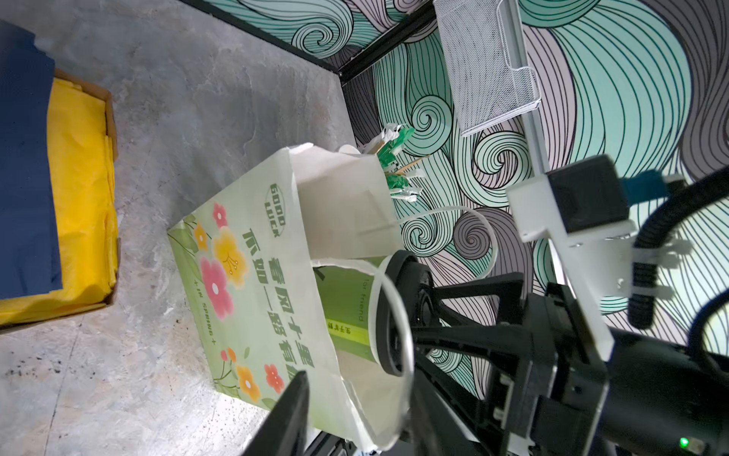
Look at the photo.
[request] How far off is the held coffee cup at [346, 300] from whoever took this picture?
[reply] 189 mm
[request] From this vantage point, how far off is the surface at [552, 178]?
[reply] 130 mm
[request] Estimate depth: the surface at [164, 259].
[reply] 323 mm
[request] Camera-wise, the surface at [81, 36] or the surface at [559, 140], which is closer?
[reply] The surface at [81, 36]
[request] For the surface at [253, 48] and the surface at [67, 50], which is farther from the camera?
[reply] The surface at [253, 48]
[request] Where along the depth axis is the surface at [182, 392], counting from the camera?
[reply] 313 mm
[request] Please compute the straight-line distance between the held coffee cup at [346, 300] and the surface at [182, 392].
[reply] 277 mm
